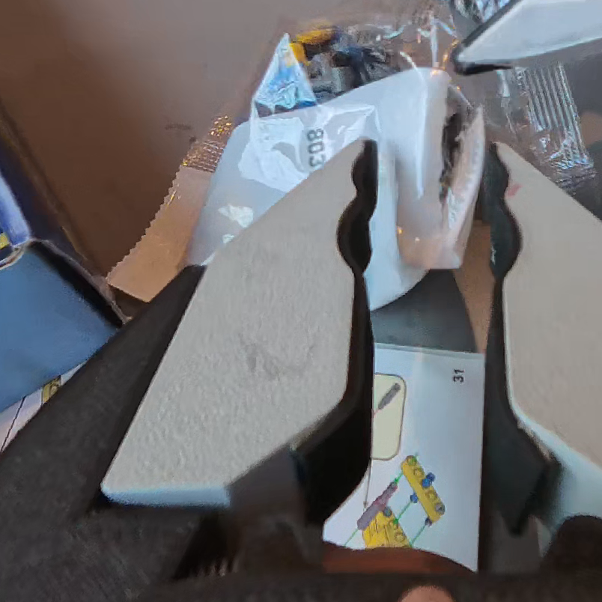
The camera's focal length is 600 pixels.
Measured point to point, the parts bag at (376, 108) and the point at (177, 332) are 8.0 cm apart.
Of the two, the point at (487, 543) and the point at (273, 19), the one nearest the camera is the point at (487, 543).
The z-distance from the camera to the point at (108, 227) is 20.3 cm.
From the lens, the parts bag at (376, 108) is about 14.1 cm away.
